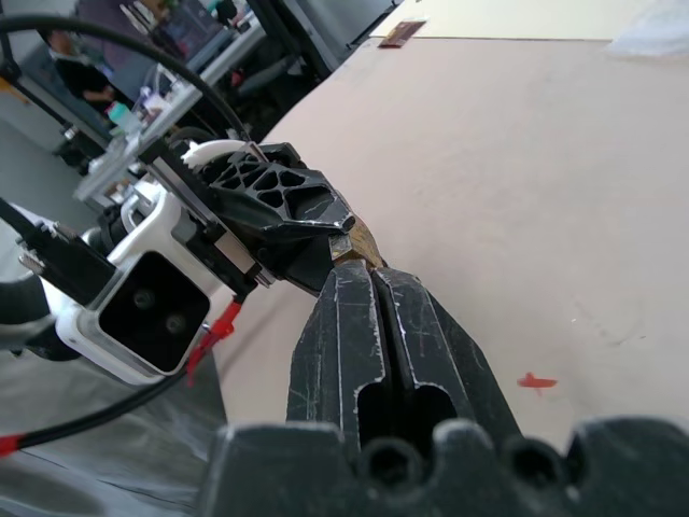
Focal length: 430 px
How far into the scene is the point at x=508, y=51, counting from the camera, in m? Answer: 0.390 m
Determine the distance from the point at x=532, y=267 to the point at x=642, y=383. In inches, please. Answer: 3.0 in
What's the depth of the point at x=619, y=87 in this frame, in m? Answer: 0.273 m
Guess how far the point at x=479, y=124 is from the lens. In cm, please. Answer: 34.1 cm
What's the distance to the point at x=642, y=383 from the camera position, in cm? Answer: 16.7 cm
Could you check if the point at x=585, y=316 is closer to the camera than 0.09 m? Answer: no
